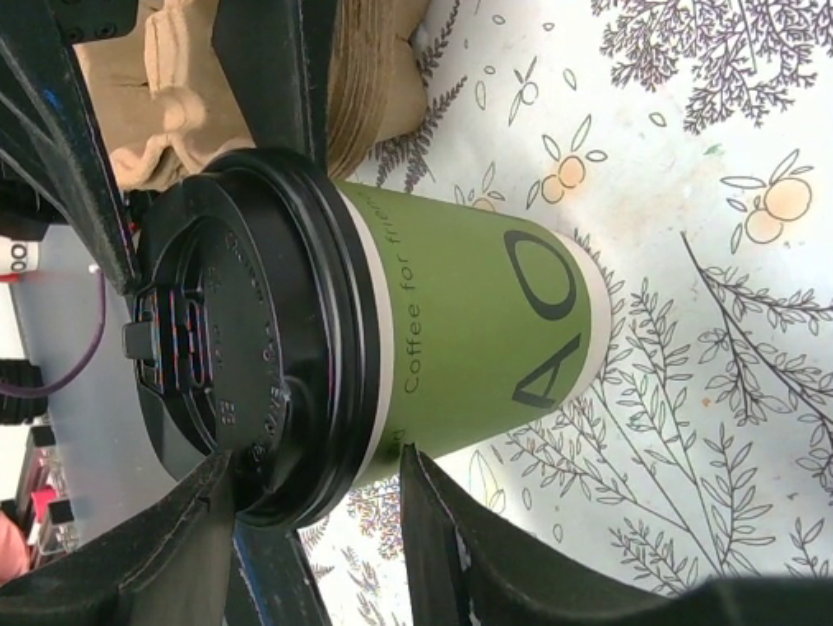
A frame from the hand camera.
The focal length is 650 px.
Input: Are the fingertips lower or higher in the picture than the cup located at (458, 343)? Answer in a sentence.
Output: The fingertips are lower in the picture.
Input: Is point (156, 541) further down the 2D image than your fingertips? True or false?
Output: True.
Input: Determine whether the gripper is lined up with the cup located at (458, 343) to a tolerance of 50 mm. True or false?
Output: True
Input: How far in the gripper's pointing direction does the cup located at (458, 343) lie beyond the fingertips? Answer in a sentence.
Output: Along the gripper's pointing direction, the cup located at (458, 343) lies ahead of the fingertips by 0.8 in.
